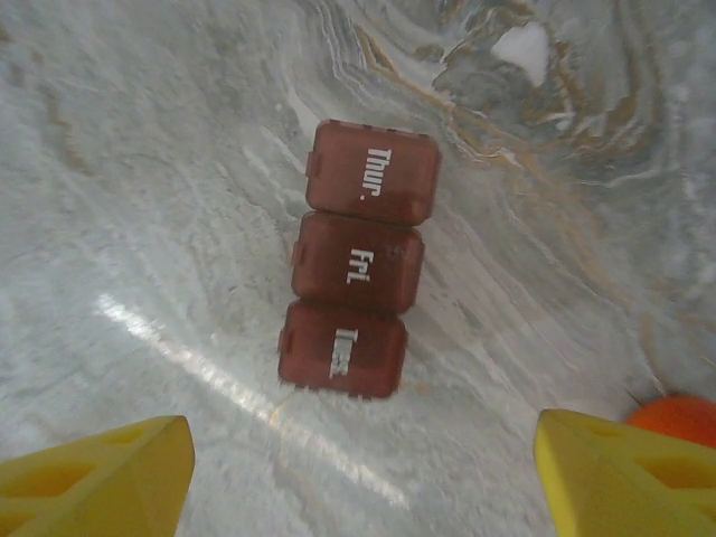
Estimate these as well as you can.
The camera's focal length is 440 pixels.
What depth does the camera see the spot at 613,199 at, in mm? about 157 mm
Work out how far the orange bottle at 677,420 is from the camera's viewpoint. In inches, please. about 5.8 in
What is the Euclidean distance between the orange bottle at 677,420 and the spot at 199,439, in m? about 0.172 m
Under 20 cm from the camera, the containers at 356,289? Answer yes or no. yes
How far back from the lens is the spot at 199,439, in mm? about 167 mm
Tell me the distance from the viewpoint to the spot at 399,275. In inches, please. about 5.4 in
